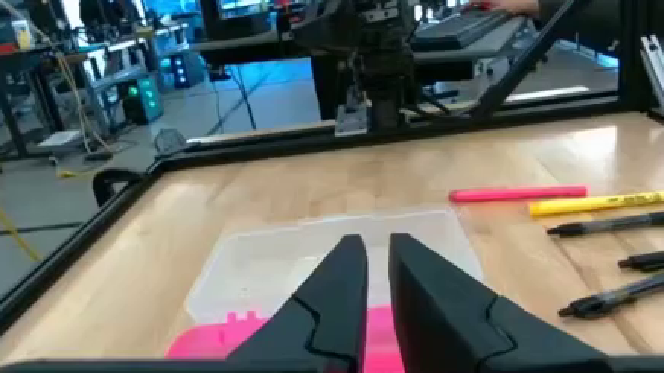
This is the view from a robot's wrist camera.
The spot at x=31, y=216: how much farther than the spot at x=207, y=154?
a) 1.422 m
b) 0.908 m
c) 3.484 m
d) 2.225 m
d
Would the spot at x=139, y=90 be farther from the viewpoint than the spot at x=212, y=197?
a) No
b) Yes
b
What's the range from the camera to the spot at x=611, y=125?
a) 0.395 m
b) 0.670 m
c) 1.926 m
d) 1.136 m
b
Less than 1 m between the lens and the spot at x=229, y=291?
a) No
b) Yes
b
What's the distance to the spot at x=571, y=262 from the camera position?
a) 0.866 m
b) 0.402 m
b
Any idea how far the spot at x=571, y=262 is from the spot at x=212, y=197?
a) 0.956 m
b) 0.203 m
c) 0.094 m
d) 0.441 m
d
